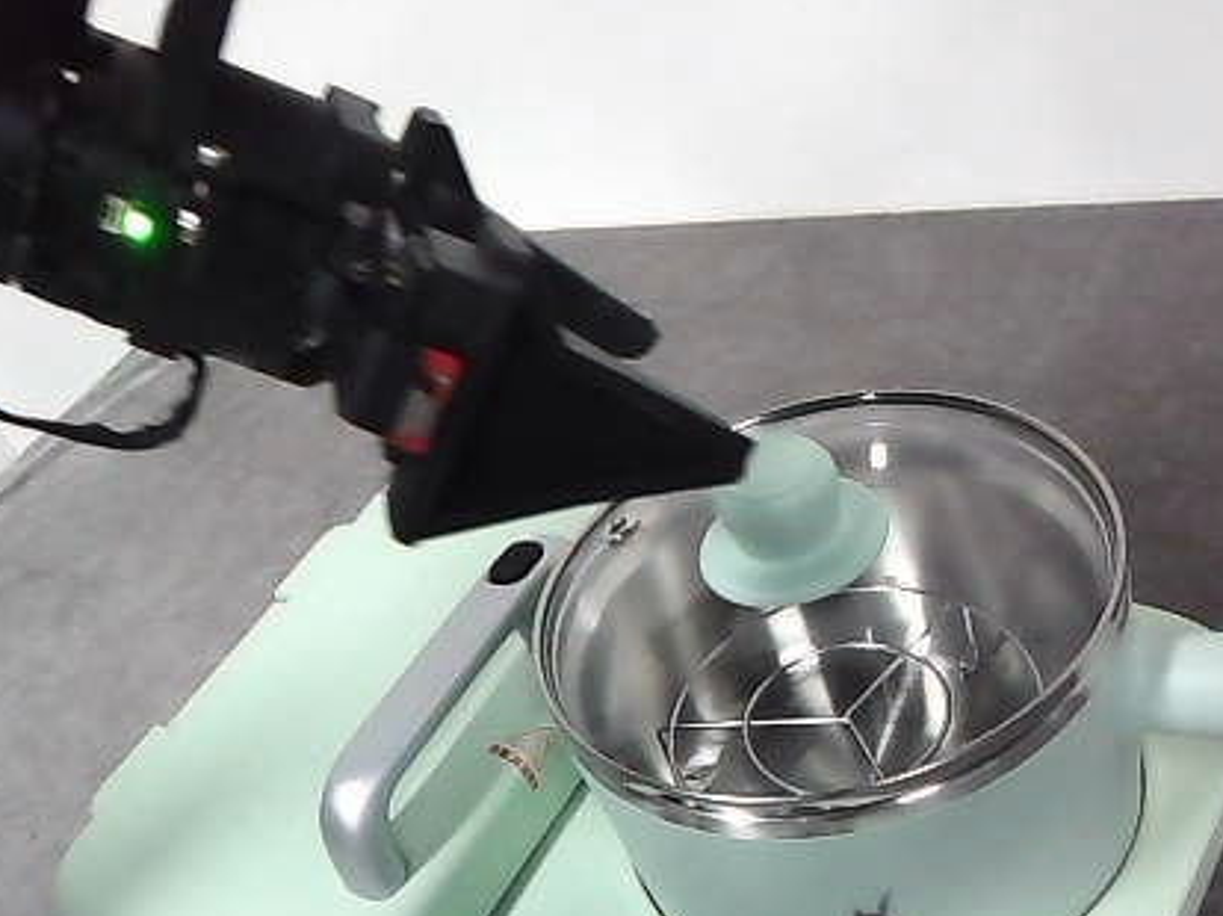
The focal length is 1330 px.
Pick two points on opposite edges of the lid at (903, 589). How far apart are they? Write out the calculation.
Real size ≈ 15.3 cm
Endpoints: (550, 701), (1119, 522)
Size in the image = √((1119 - 550)² + (701 - 522)²) = 596 px
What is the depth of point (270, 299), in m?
0.292
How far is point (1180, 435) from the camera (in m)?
0.549
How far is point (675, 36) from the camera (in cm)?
76.0
